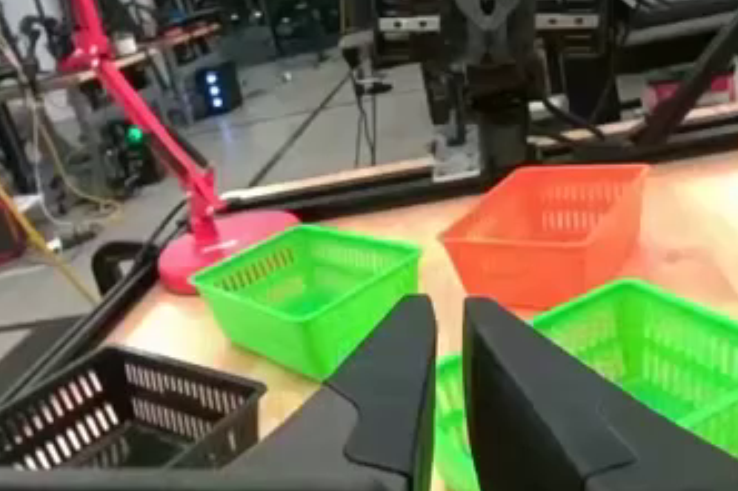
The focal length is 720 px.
> If only the left half of the picture were blacked out, would the black basket at 130,412 be mostly blacked out too?
yes
> Want the orange basket at 539,245 farther from the image centre? Push it from which side, right or left?
left
> Going by the picture, should the orange basket at 539,245 be shifted right or left to make it less off-centre?
left
